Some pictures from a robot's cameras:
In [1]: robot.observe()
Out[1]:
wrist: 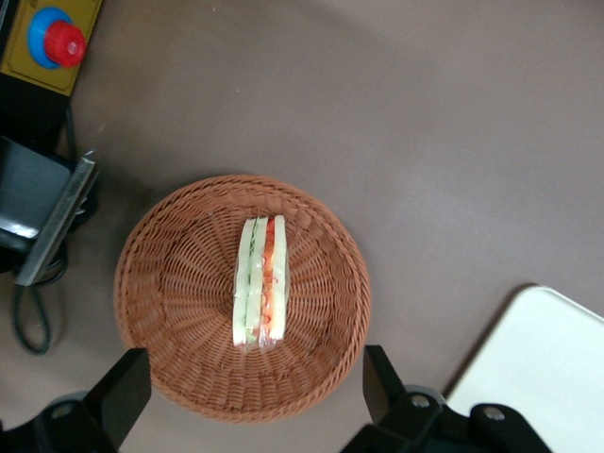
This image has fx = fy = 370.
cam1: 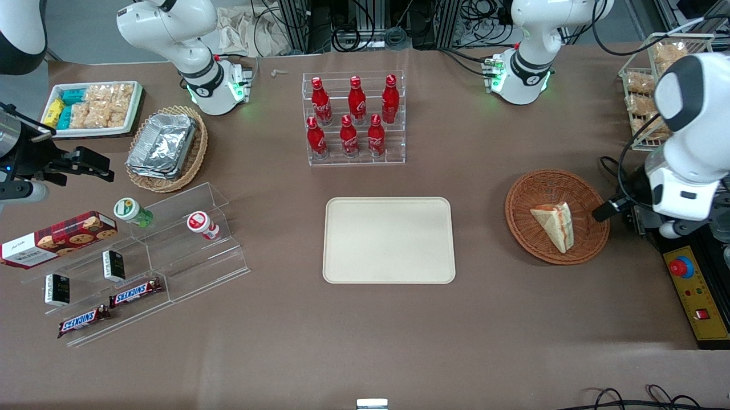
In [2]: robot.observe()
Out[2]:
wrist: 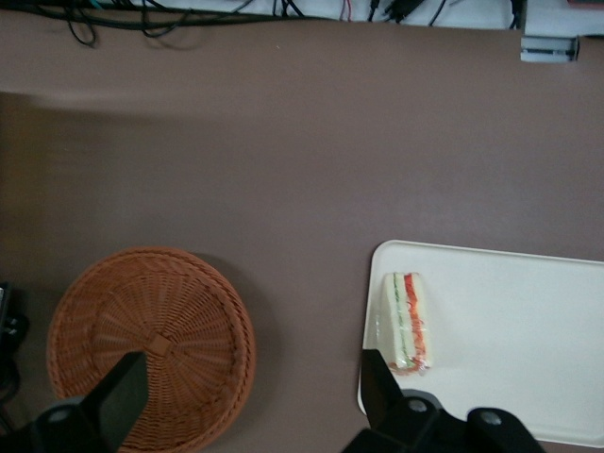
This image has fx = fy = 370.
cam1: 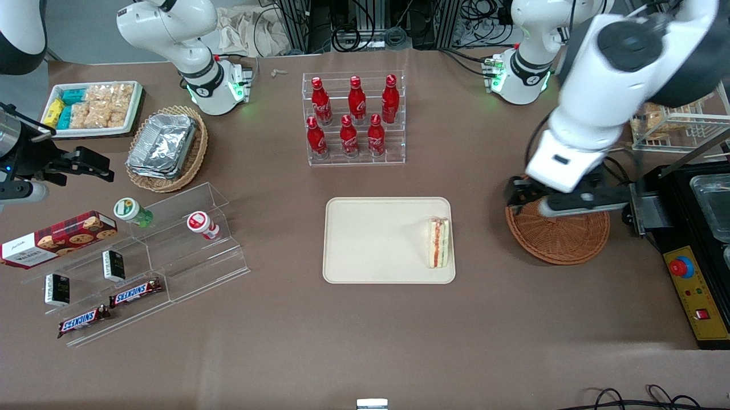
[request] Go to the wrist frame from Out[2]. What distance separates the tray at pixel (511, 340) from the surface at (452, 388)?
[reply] Roughly 0.111 m.
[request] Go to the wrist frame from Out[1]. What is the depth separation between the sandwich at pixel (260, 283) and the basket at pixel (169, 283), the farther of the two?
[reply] Around 0.086 m, I think.
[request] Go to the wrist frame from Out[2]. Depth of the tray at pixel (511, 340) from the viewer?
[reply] 0.533 m, roughly.
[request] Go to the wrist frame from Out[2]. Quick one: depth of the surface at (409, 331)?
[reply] 0.502 m, roughly.
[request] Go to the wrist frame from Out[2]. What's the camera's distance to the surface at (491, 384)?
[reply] I'd estimate 0.532 m.
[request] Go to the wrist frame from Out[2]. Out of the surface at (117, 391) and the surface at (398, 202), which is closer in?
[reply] The surface at (117, 391) is closest.
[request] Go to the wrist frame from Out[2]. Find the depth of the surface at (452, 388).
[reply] That's 0.534 m.
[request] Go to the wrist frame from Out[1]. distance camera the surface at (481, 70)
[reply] Somewhere near 0.429 m.
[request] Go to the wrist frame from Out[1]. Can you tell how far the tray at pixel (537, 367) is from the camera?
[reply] About 0.474 m from the camera.
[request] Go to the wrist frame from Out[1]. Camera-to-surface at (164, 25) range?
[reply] Somewhere near 0.427 m.
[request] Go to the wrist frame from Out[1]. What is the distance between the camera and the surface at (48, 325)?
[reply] Roughly 0.479 m from the viewpoint.
